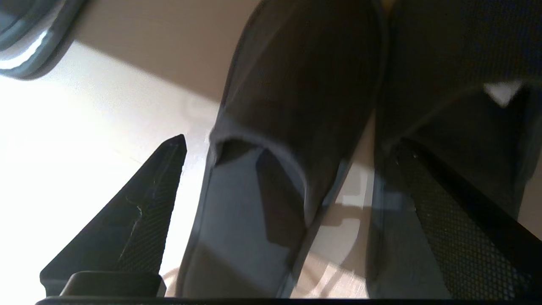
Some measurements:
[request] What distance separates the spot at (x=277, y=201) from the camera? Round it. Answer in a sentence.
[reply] From the viewpoint of this photo, the spot at (x=277, y=201) is 18 centimetres away.
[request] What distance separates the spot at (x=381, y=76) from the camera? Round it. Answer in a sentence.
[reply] From the viewpoint of this photo, the spot at (x=381, y=76) is 19 centimetres away.
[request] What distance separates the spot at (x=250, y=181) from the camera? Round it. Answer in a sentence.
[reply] From the viewpoint of this photo, the spot at (x=250, y=181) is 18 centimetres away.
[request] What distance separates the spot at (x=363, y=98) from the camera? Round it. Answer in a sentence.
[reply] From the viewpoint of this photo, the spot at (x=363, y=98) is 18 centimetres away.
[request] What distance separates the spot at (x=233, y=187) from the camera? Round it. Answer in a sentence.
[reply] From the viewpoint of this photo, the spot at (x=233, y=187) is 18 centimetres away.
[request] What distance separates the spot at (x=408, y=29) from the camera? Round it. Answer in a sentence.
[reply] From the viewpoint of this photo, the spot at (x=408, y=29) is 18 centimetres away.
